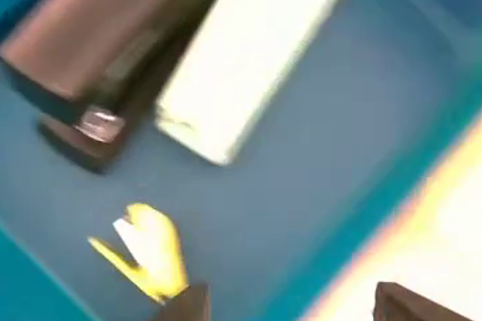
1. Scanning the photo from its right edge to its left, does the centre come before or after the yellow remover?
before
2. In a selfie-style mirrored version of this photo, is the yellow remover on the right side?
yes
